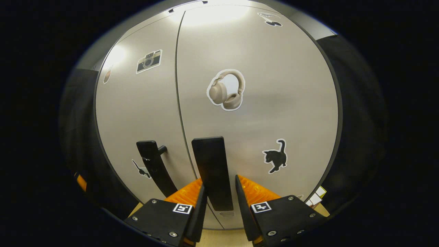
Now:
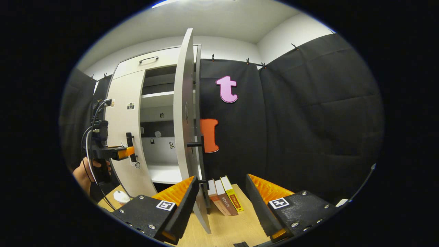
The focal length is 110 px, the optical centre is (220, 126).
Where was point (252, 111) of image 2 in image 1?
hidden
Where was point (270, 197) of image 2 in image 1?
on the gripper
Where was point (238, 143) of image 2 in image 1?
hidden
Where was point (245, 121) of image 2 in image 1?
hidden
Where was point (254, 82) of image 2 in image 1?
hidden
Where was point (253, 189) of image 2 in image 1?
on the gripper
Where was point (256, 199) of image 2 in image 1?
on the gripper
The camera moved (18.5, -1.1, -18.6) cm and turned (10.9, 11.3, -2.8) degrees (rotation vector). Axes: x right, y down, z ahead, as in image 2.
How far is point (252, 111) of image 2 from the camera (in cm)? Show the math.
Match in image 1: hidden, so can't triangulate
Depth by eye ≈ 94.1 cm
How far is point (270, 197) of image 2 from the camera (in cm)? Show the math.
Match in image 1: it moves with the camera, so can't triangulate
Depth by eye ≈ 7.7 cm
